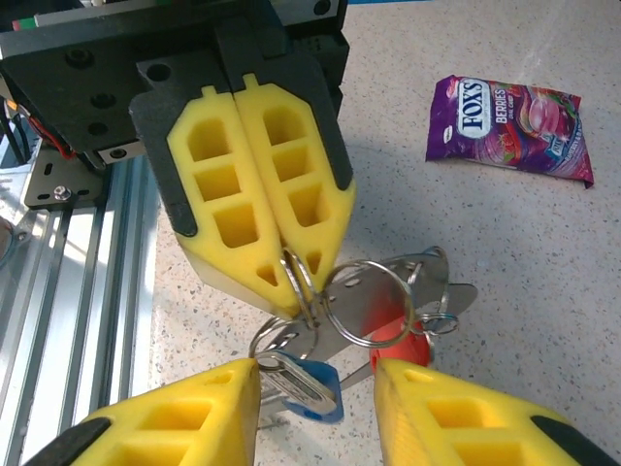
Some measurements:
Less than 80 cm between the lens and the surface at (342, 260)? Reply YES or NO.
YES

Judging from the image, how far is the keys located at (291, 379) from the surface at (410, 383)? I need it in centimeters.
4.9

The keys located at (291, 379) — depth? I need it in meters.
0.114

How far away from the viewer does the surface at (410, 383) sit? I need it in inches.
2.9

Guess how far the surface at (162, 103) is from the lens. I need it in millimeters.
99

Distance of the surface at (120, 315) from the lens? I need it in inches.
11.8

